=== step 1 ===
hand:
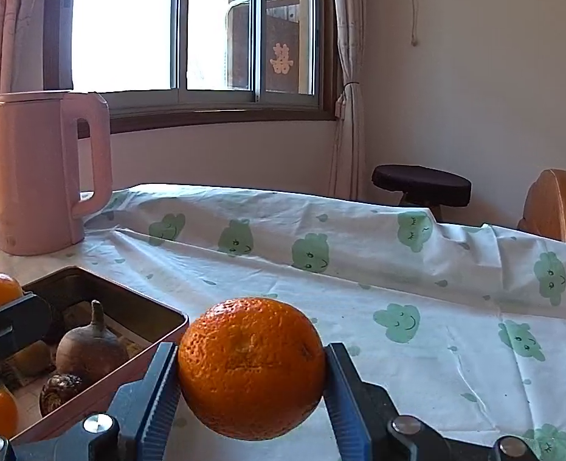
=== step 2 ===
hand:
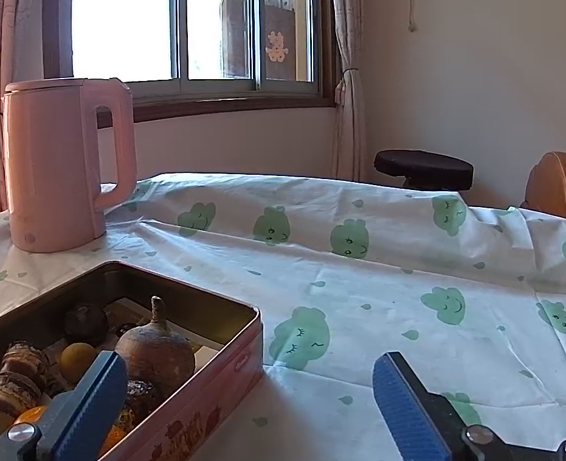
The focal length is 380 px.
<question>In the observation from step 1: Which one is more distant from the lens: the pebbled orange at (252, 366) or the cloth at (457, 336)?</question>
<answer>the cloth</answer>
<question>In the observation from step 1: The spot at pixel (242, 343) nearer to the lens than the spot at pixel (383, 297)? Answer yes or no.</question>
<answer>yes</answer>
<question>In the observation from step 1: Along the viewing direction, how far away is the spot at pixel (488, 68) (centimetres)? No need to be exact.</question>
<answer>~195 cm</answer>
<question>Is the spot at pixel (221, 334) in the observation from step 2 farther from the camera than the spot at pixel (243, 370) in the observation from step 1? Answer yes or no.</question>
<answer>yes</answer>
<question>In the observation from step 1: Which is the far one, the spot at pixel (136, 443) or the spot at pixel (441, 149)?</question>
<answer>the spot at pixel (441, 149)</answer>
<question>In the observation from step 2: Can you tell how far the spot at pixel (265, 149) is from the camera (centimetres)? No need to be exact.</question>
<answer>~187 cm</answer>
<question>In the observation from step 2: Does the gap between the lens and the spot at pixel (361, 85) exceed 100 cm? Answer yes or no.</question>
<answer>yes</answer>
